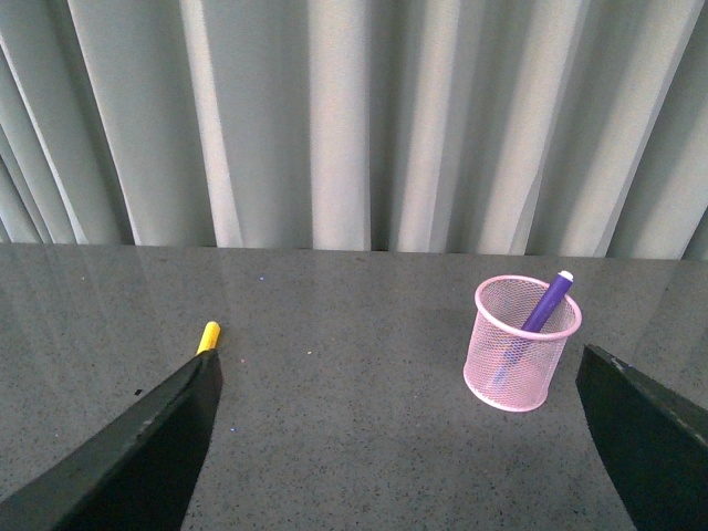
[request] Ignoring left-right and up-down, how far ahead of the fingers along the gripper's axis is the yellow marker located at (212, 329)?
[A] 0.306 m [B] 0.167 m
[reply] A
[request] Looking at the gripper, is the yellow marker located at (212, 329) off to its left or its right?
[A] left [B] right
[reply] A
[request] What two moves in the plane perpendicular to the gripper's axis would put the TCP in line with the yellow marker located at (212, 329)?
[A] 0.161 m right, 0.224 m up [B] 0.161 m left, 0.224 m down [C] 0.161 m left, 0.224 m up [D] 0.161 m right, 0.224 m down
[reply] B
